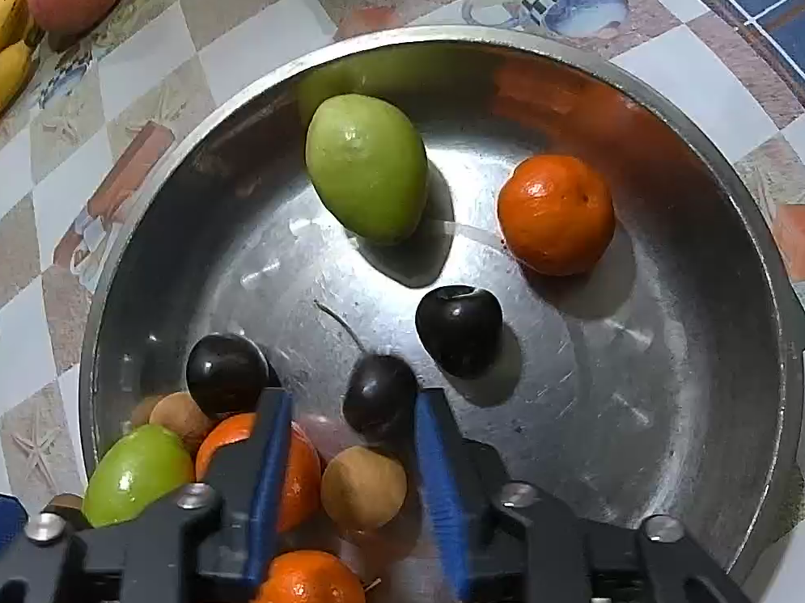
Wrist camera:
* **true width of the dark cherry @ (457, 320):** 2.5 cm
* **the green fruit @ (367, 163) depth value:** 14.9 cm
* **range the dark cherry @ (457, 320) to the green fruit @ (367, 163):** 5.4 cm
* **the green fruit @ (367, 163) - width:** 3.8 cm
